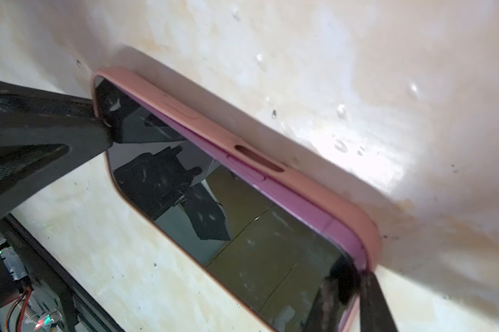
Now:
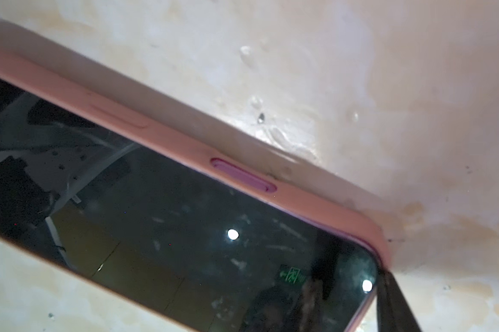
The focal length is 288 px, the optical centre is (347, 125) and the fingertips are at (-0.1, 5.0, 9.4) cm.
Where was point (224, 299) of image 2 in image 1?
[247, 272]
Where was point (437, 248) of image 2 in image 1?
[431, 251]
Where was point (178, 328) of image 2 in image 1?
[224, 292]
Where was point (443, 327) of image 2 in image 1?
out of view
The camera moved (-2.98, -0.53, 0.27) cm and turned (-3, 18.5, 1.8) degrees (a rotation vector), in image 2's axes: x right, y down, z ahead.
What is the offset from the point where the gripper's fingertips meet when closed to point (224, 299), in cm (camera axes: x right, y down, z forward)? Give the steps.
In image 1: (247, 272)
Lens distortion: small
Corrected for the turn = (247, 272) rotated by (3, -18.5, -1.8) degrees = (136, 284)
Shift in x = 136 - 224 = -88 px
Pixels from centre = 136 - 347 = -211 px
Depth = (focal length * move right - pixels from centre * move ahead) / shift = (288 * (-2.98) - (-211) * 0.27) / (-88) = (-858.24 - (-56.97)) / (-88) = -801.27 / (-88) = 9.1 cm
Right of the camera: about -3.9 cm
Down from the camera: about 5.2 cm
Offset = (right, down, depth) - fingertips = (-3.9, 5.2, 9.1) - (-0.1, 5.0, 9.4) = (-3.8, 0.2, -0.3) cm
Is that point where the fingertips would close? maybe
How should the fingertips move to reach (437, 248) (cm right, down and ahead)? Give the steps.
In image 1: (431, 251)
Lens distortion: small
Corrected for the turn = (431, 251) rotated by (3, -18.5, -1.8) degrees = (338, 228)
Shift in x = 338 - 437 = -99 px
Pixels from centre = 338 - 347 = -9 px
Depth = (focal length * move right - pixels from centre * move ahead) / shift = (288 * (-2.98) - (-9) * 0.27) / (-99) = (-858.24 - (-2.43)) / (-99) = -855.81 / (-99) = 8.6 cm
Right of the camera: about 2.7 cm
Down from the camera: about 3.5 cm
Offset = (right, down, depth) - fingertips = (2.7, 3.5, 8.6) - (-0.1, 5.0, 9.4) = (2.8, -1.5, -0.8) cm
Is that point where the fingertips would close? maybe
